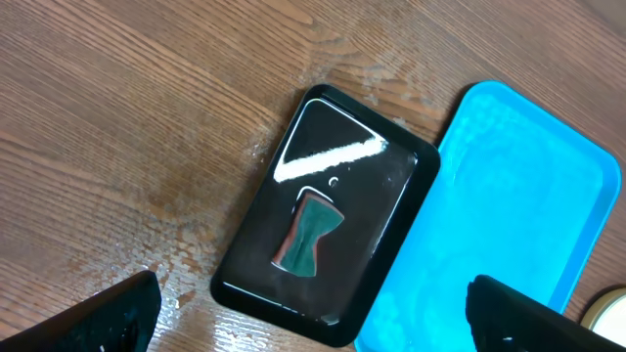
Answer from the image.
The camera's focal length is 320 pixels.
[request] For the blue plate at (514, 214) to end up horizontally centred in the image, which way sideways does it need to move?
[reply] left
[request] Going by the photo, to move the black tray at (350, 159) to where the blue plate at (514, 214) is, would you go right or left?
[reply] right
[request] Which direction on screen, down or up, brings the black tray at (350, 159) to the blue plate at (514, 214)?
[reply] down
